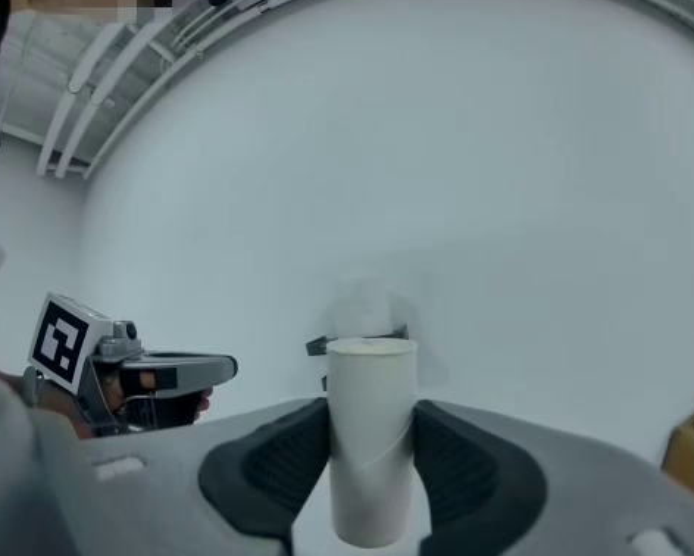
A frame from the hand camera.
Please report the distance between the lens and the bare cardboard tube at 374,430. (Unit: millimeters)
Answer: 88 mm
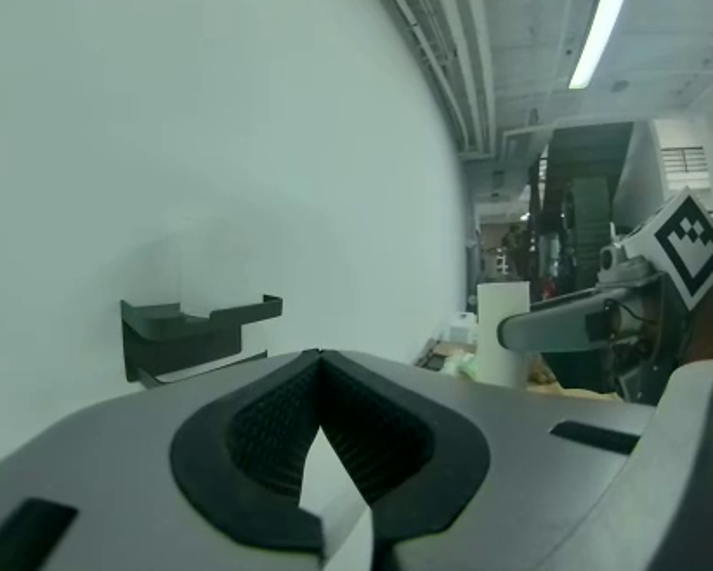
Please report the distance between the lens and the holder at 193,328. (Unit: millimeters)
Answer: 216 mm
